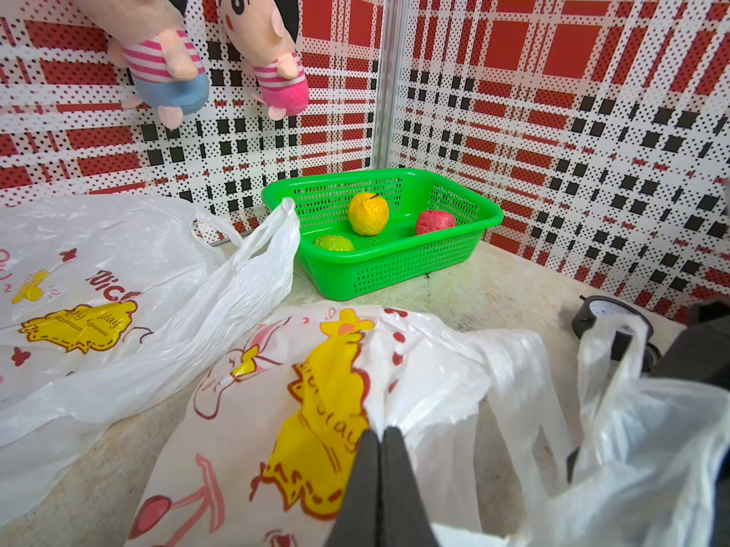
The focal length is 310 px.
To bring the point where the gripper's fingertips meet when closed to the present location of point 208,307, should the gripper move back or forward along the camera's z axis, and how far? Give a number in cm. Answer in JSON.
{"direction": "forward", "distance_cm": 20.6}

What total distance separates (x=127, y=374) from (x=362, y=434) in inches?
9.20

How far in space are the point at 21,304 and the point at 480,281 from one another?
0.571 m

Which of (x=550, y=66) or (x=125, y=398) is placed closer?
(x=125, y=398)

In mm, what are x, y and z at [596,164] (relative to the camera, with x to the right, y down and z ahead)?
(424, -186, 542)

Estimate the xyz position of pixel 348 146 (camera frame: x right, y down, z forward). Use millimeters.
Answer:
(-39, -292, 754)

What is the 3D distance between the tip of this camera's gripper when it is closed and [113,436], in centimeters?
30.7

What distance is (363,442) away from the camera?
0.283ft

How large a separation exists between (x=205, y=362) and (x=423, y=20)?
0.735 m

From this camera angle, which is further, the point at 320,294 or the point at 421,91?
the point at 421,91

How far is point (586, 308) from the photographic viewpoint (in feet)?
1.399

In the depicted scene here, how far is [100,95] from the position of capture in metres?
0.400

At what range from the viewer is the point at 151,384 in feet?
0.835

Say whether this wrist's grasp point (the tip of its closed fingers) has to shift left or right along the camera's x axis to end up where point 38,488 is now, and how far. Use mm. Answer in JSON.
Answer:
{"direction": "left", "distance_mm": 250}

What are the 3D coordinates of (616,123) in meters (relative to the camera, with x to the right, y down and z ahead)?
(0.430, -0.240, 0.503)

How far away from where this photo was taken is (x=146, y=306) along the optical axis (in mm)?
349

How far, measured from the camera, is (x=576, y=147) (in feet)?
1.810

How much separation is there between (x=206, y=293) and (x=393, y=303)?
25.1 centimetres

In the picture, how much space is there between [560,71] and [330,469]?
684 mm

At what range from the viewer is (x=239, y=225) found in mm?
634

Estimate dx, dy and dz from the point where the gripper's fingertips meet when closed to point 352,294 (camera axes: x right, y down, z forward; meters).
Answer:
(-0.020, -0.021, 0.353)

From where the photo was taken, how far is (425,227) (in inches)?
21.84

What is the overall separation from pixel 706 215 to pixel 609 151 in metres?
0.174

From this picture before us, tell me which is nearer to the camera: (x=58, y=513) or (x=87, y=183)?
(x=58, y=513)

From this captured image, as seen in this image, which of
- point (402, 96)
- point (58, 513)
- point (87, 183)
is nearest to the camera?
point (58, 513)

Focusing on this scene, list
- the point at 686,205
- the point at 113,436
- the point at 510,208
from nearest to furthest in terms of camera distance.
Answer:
the point at 113,436
the point at 686,205
the point at 510,208

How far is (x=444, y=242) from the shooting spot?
47.4 centimetres
